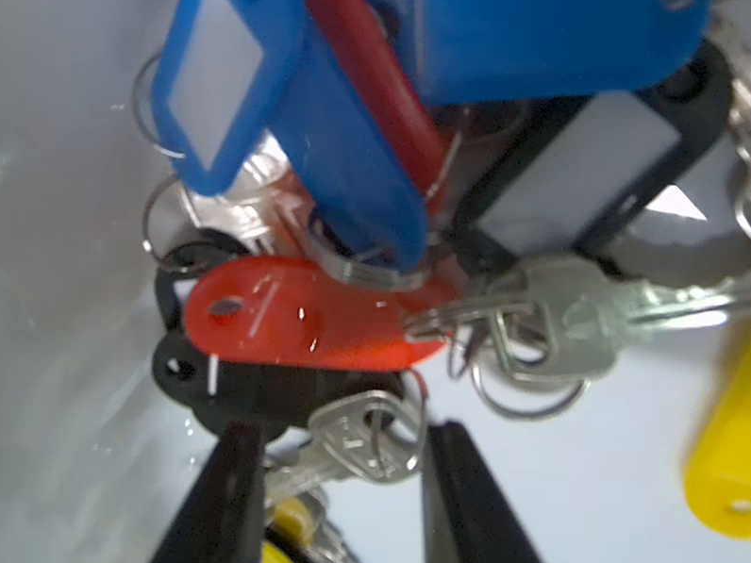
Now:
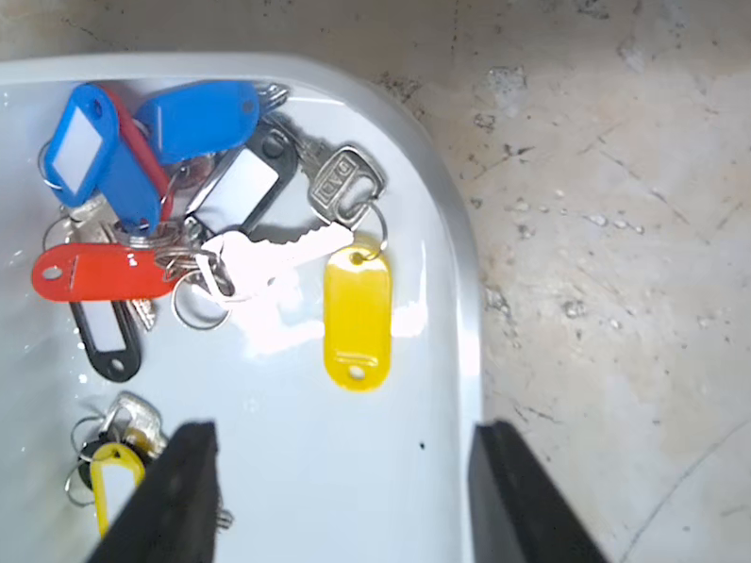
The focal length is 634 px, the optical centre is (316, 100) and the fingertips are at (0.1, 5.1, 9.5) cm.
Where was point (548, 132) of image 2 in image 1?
out of view
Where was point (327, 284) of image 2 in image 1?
[745, 364]
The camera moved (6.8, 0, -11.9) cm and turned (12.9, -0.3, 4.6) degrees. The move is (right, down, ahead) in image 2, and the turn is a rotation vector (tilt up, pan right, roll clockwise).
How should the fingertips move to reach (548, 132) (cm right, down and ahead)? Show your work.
Match in image 1: out of view, so can't triangulate
Depth ≈ 19.2 cm
Right of the camera = (x − centre x) × depth ÷ focal length = (548 − 316) × 19.2 ÷ 634 = 7.0 cm
Down from the camera = (y − centre y) × depth ÷ focal length = (132 − 100) × 19.2 ÷ 634 = 1.0 cm
From the fingertips = (right, down, depth) − fingertips = (7.0, 1.0, 19.2) − (0.1, 5.1, 9.5) = (6.9, -4.1, 9.7) cm
Between the fingers? no
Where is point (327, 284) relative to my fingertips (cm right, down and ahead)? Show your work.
Match in image 1: (745, 364)
Lens distortion: small
Without the rotation = (745, 364) rotated by (-12.9, 0.3, -4.6) degrees = (833, 511)
Disparity in x = 833 − 327 = 506 px
Pixels from centre = 833 − 316 = 517 px
Depth = (focal length × move right − pixels from centre × move ahead) ÷ disparity = (634 × 6.8 − 517 × (-11.9)) ÷ 506 = (4311.2 − (-6152.3)) ÷ 506 = 10463.5 ÷ 506 = 20.7 cm
Right of the camera ≈ 0.4 cm
Down from the camera ≈ 5.7 cm
From the fingertips = (right, down, depth) − fingertips = (0.4, 5.7, 20.7) − (0.1, 5.1, 9.5) = (0.3, 0.6, 11.2) cm
Between the fingers? no
